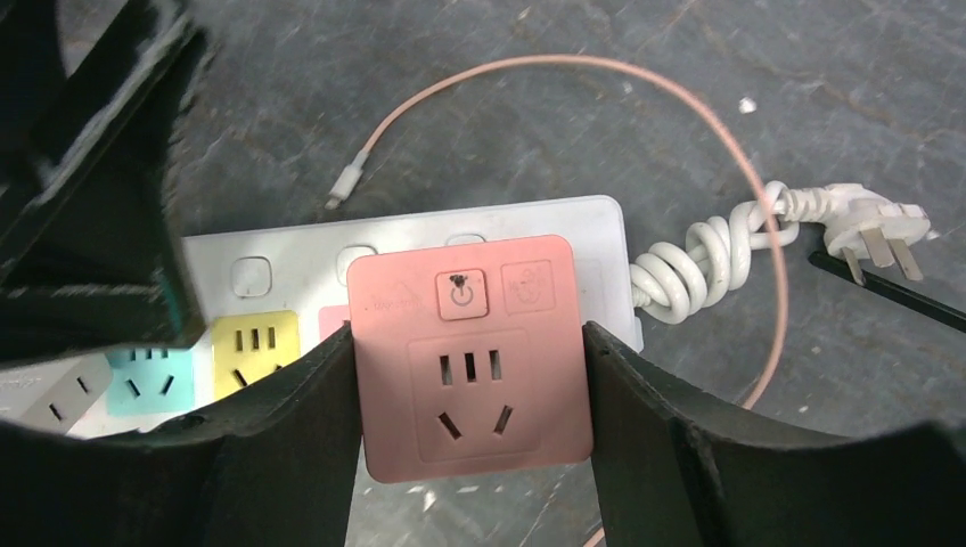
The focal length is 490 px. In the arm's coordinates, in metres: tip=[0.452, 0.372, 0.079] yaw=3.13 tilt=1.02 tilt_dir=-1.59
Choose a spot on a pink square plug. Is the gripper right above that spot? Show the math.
Pink square plug: pixel (469, 353)
Spot straight below the gripper: (475, 330)
Error right in the picture ≈ -0.001 m
Error up in the picture ≈ -0.006 m
Picture right, in the arm's axes = (cos(yaw), sin(yaw)) = (cos(3.13), sin(3.13)) = (-1.000, 0.012)
Picture up, in the arm's axes = (-sin(yaw), cos(yaw)) = (-0.012, -1.000)
Move = error right * picture right + error up * picture up = -0.001 * (-1.000, 0.012) + (-0.006) * (-0.012, -1.000) = (0.001, 0.006) m
Goal = tip + move = (0.452, 0.372) + (0.001, 0.006) = (0.453, 0.378) m
Length of the move = sqrt(0.001^2 + 0.006^2) = 0.006 m
Lined up (within 0.02 m)? 0.006 < 0.02, so yes
